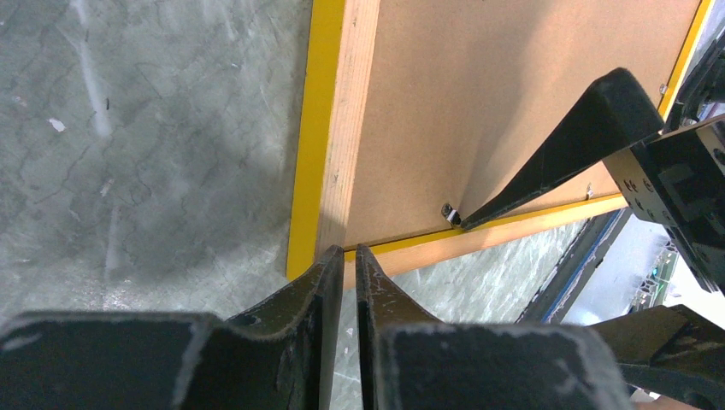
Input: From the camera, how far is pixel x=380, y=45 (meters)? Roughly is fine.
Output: Pixel x=380, y=45 sits about 0.14 m away.
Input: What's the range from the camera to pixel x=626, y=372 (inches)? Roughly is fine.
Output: Approximately 6 in.
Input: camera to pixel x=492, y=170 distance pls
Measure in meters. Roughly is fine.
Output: It's roughly 0.22 m from the lens.
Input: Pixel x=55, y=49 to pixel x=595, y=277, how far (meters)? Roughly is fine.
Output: I'd say 0.58 m.
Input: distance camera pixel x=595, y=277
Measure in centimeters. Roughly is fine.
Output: That's 50 cm.
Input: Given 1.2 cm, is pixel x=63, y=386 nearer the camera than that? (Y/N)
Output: N
